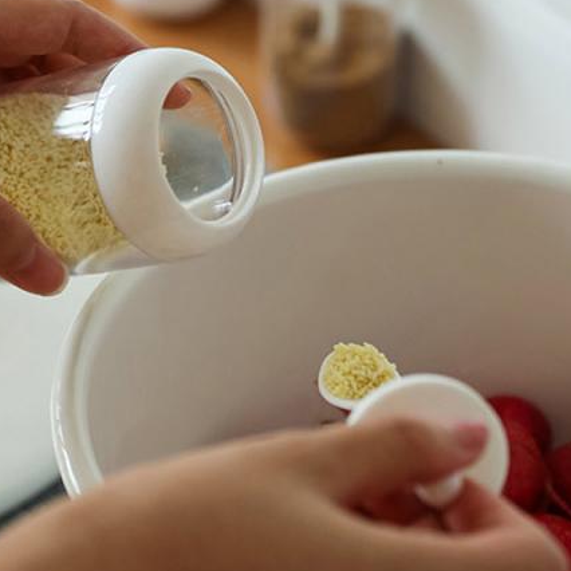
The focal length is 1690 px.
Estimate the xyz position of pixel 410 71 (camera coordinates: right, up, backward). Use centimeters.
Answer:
(8, 14, -110)

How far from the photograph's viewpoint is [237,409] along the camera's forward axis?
29.6 inches

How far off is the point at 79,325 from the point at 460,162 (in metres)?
0.19

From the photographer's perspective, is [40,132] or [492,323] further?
[492,323]

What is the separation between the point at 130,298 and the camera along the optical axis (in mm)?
661

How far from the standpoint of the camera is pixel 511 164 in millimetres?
723

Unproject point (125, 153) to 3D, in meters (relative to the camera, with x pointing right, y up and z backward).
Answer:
(-0.06, 0.05, -0.59)

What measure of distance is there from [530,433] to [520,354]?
4cm

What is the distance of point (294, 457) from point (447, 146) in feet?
2.14

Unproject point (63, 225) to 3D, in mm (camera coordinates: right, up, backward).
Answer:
(-83, 22, -630)

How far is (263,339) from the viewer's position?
2.45 ft

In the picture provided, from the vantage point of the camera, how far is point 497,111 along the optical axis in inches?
40.8

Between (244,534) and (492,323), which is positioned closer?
(244,534)

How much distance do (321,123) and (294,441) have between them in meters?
0.62

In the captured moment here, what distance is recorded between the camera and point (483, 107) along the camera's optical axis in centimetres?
105

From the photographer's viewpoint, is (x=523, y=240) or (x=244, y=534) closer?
(x=244, y=534)

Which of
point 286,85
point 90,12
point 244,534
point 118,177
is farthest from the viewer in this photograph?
point 286,85

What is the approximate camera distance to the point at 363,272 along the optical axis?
75 centimetres

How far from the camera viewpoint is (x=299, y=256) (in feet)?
2.40

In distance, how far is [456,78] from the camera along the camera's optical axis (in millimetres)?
1059

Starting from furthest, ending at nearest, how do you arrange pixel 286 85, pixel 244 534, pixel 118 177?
pixel 286 85
pixel 118 177
pixel 244 534

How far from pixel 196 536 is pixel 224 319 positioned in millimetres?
293

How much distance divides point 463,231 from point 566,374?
93 mm
